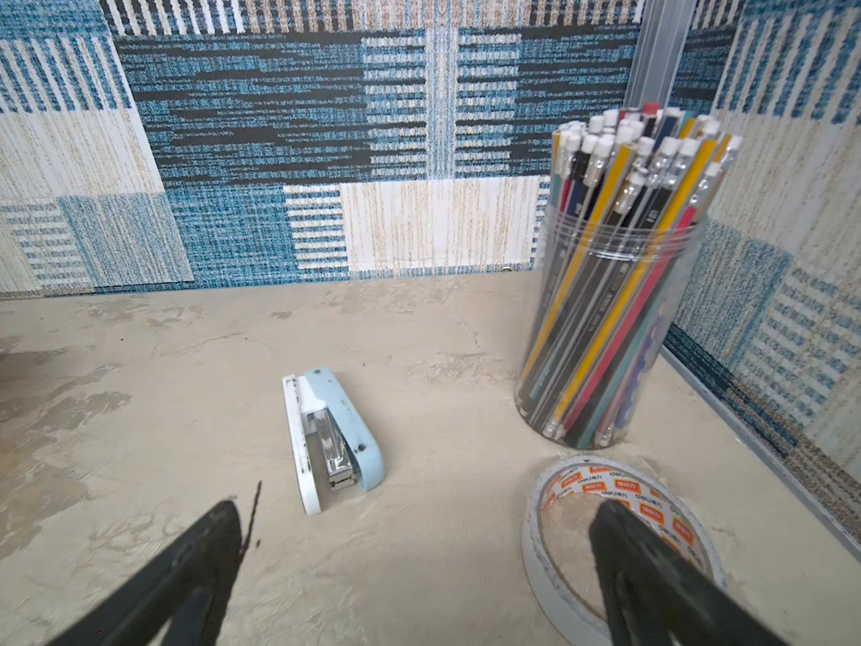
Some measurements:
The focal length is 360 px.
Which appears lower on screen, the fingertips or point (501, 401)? The fingertips
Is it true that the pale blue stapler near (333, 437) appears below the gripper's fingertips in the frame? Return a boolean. False
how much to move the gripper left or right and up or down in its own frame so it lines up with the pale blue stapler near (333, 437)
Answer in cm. Left 5.8 cm, down 8.4 cm
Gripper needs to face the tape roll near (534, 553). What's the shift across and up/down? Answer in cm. Right 5.7 cm, down 9.2 cm
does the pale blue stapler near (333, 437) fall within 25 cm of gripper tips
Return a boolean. True
